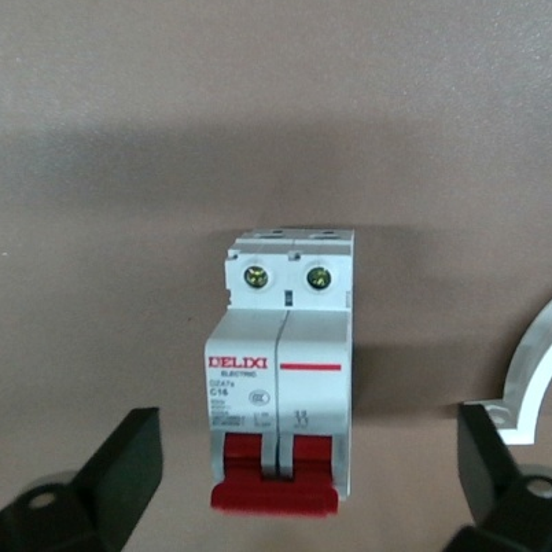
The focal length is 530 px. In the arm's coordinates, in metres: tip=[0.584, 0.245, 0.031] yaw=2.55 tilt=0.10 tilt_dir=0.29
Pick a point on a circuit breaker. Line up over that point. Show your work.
Circuit breaker: pixel (280, 345)
Where the gripper would land: (308, 418)
Error right in the image ~ -0.004 m
Error up in the image ~ 0.036 m
Image right, in the arm's axes = (cos(yaw), sin(yaw)) = (cos(2.55), sin(2.55)) = (-0.830, 0.558)
Image up, in the arm's axes = (-sin(yaw), cos(yaw)) = (-0.558, -0.830)
Move = error right * image right + error up * image up = -0.004 * (-0.830, 0.558) + 0.036 * (-0.558, -0.830) = (-0.017, -0.032) m
Target = tip + move = (0.584, 0.245) + (-0.017, -0.032) = (0.567, 0.213) m
Length of the move = sqrt((-0.017)**2 + (-0.032)**2) = 0.036 m
Already lined up (within 0.02 m)? 0.036 >= 0.02, so no
